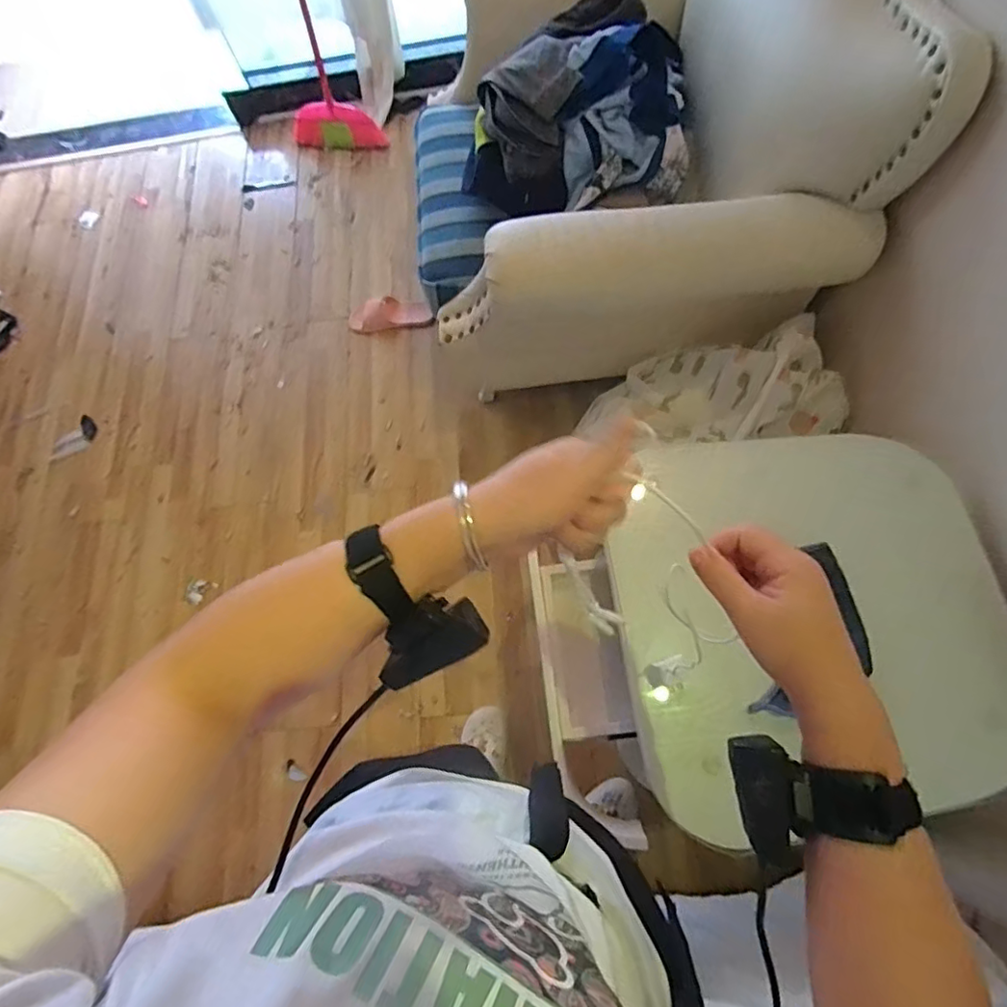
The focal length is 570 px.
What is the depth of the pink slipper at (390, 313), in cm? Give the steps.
Edges: (348, 323), (432, 312)
Physical span across the view ≈ 25.5 cm
Span in the image = √((432 - 348)² + (323 - 312)²) = 85 px
Depth = focal length · physical span / span in the image = 570 · 25.5 / 85 = 171.0 cm
